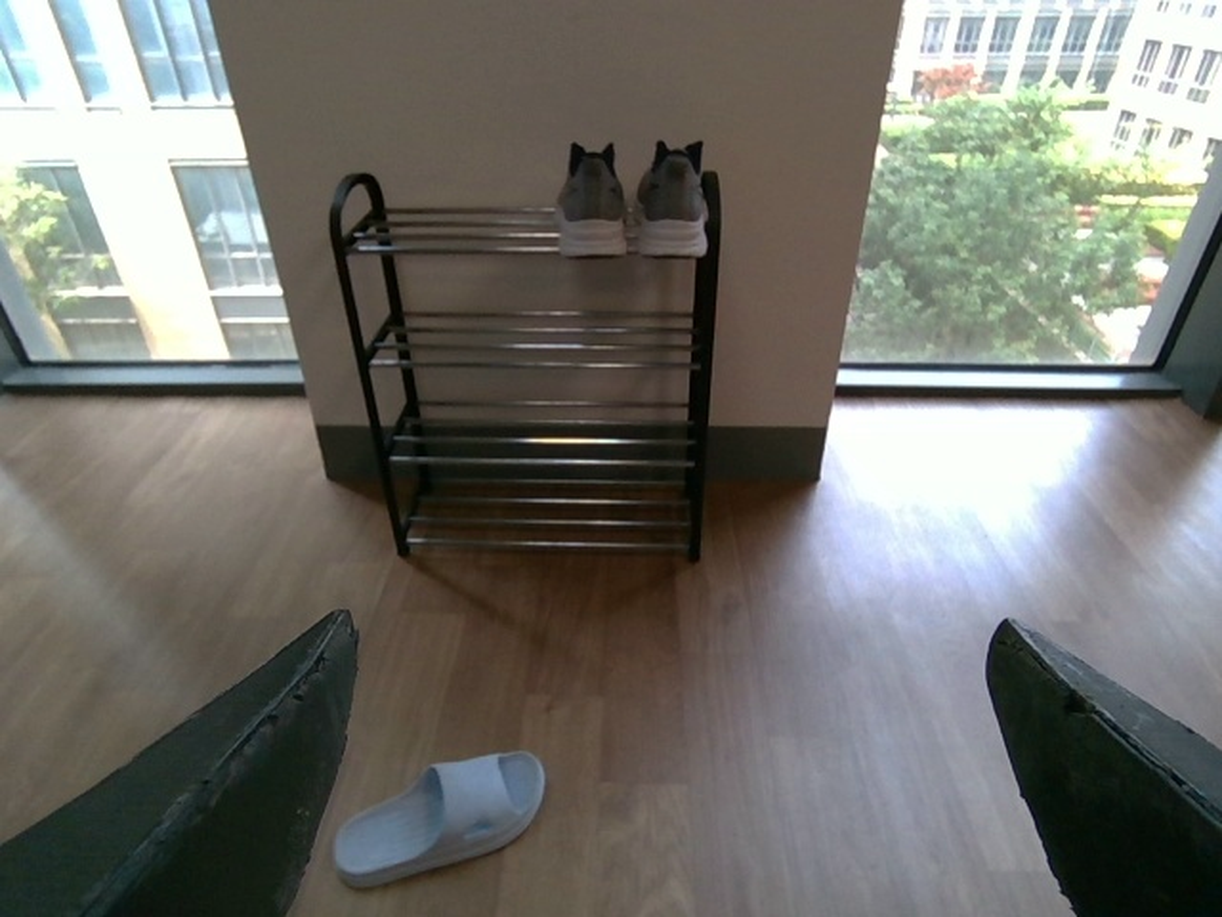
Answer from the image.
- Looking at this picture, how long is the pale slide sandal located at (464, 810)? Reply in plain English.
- The actual length of the pale slide sandal located at (464, 810) is close to 22.1 cm.
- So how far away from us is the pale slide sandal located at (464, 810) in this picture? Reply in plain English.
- From where the picture was taken, the pale slide sandal located at (464, 810) is about 77.9 cm away.
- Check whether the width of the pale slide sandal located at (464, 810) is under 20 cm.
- Yes
